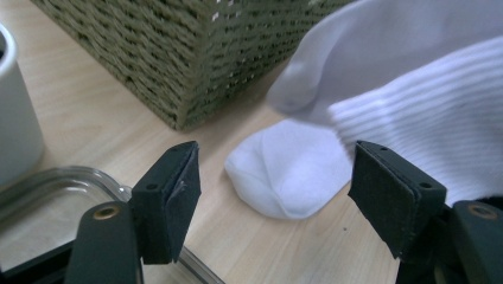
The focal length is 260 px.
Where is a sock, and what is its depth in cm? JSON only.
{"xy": [288, 165], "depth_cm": 22.1}
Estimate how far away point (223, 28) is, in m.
0.15
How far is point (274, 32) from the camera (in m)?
0.22
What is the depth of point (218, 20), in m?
0.14
